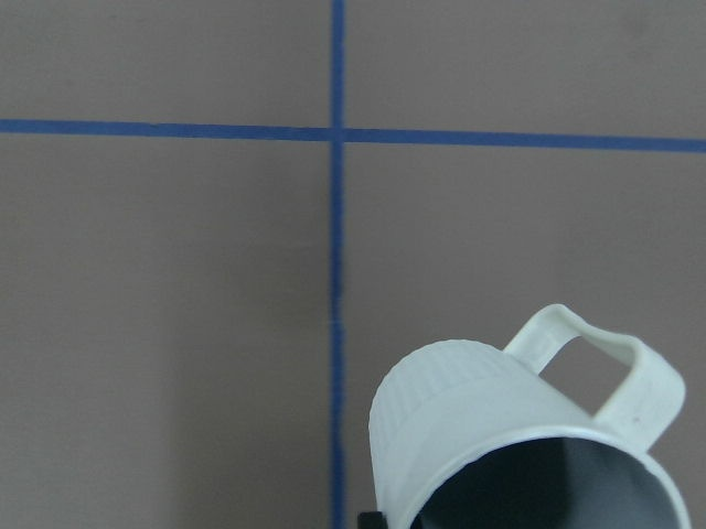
### I need to know if the surface at (x=99, y=148) is closer than 0.63 metres to the camera. Return a boolean.
true

### Please tell me the depth of the surface at (x=314, y=115) as seen from the camera. [m]
0.374

### Estimate how far from the lens the surface at (x=367, y=245) is. [m]
0.374

### How much distance separates the camera from the surface at (x=673, y=131) in m?
0.376

### need distance the surface at (x=643, y=241) to the surface at (x=653, y=222)
[m]
0.016

### From where this photo was taken, how far away is the surface at (x=653, y=222) in m?
0.376

